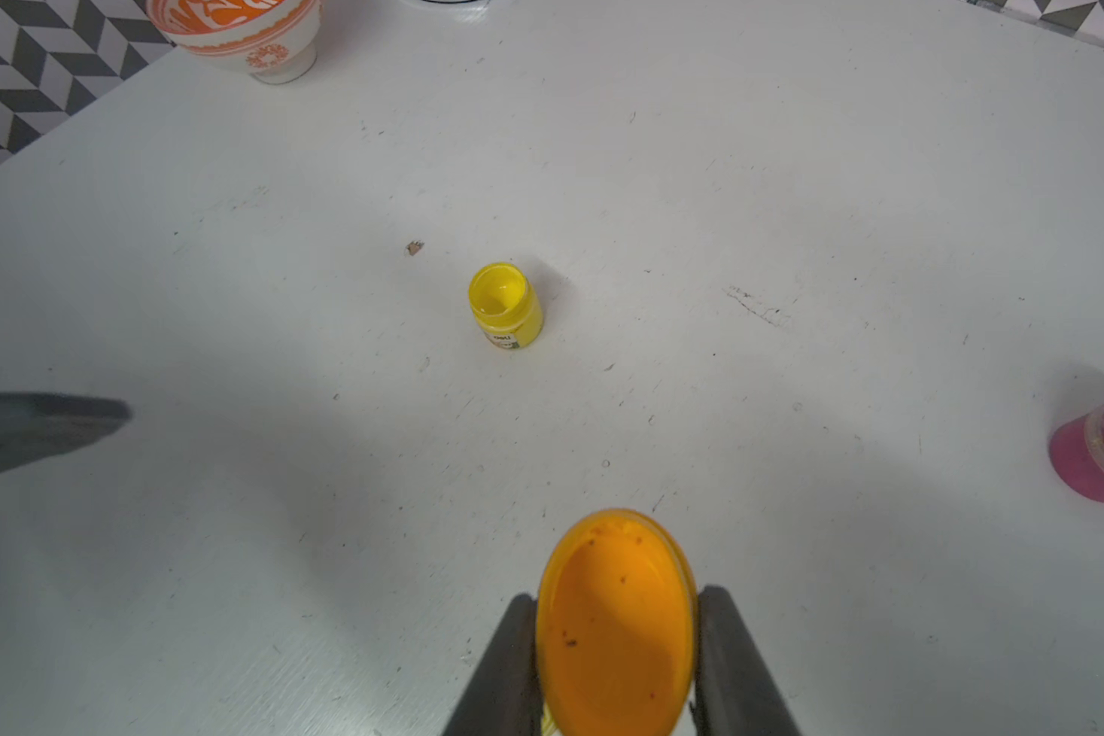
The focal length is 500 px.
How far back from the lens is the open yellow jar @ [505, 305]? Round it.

Roughly 10 inches.

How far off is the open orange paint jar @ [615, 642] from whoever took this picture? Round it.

3 inches or so.

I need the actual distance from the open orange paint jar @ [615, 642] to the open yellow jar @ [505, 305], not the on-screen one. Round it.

Straight line: 8 inches.

